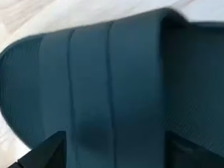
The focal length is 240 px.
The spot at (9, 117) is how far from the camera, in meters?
0.179 m
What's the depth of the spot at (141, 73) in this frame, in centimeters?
10.3 cm
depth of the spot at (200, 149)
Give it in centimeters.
8.5 cm
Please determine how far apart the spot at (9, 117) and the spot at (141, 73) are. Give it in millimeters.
123 mm
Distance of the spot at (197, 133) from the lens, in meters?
0.140 m
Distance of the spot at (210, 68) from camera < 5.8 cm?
no
